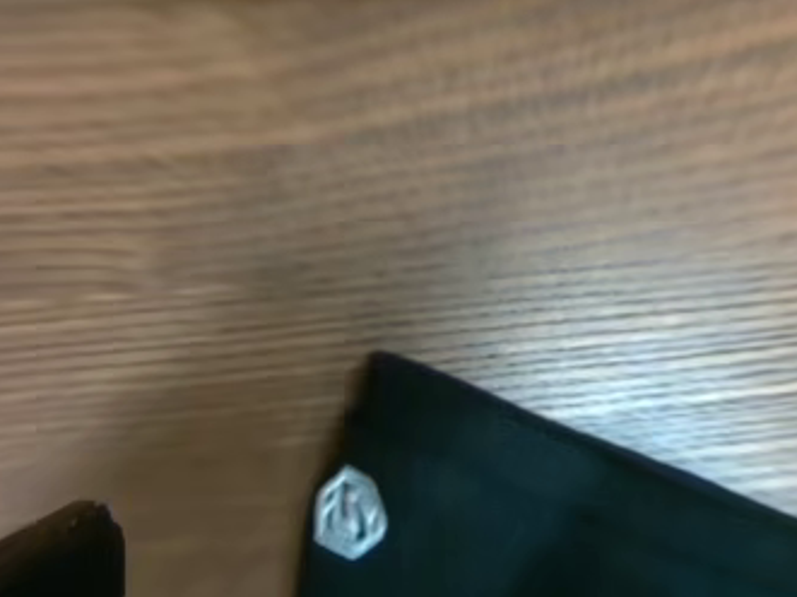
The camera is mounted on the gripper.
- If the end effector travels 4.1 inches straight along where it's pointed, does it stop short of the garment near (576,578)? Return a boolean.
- false
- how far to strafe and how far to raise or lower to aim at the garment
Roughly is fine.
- 1 inch to the right, 3 inches down
